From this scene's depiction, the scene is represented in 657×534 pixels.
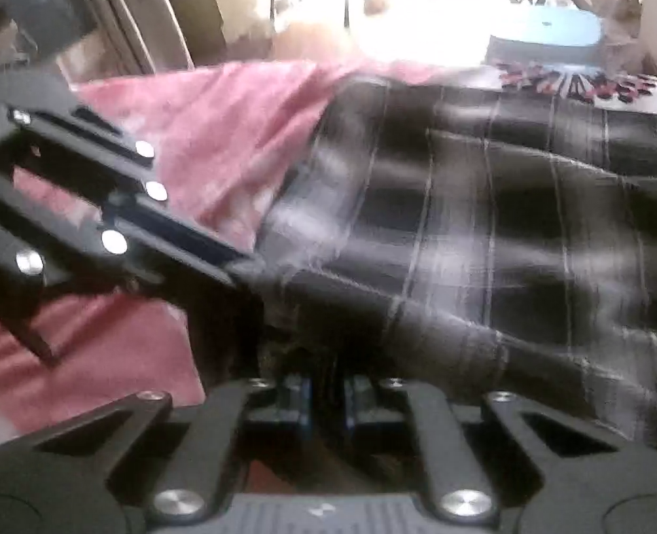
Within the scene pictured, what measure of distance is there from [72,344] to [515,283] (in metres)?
0.200

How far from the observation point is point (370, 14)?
177.5 cm

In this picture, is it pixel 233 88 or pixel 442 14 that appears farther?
pixel 442 14

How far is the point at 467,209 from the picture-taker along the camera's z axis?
20.3 cm

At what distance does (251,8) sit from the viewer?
193.5cm

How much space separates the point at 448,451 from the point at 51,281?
11.0 centimetres

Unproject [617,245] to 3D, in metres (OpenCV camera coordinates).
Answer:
(0.114, -0.008, 0.170)

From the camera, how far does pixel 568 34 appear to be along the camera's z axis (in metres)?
0.809

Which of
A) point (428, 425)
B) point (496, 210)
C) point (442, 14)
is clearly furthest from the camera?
point (442, 14)

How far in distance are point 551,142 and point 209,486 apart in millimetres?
214

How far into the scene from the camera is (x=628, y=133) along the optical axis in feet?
0.663

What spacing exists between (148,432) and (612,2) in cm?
185.8

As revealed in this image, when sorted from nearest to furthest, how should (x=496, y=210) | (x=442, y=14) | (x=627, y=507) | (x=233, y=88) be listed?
(x=627, y=507) < (x=496, y=210) < (x=233, y=88) < (x=442, y=14)

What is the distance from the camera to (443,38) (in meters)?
1.504

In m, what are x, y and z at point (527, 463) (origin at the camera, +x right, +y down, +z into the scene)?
(0.030, 0.030, 0.066)

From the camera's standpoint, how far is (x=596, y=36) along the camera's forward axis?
0.791 metres

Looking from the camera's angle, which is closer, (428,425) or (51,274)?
(428,425)

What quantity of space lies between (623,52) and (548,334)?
1.124 meters

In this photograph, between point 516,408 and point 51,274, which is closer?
point 516,408

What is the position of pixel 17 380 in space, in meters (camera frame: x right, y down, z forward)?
(-0.160, 0.060, 0.211)

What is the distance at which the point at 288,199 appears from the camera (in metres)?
0.221

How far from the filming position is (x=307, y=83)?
310mm

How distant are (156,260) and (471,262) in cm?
11.5
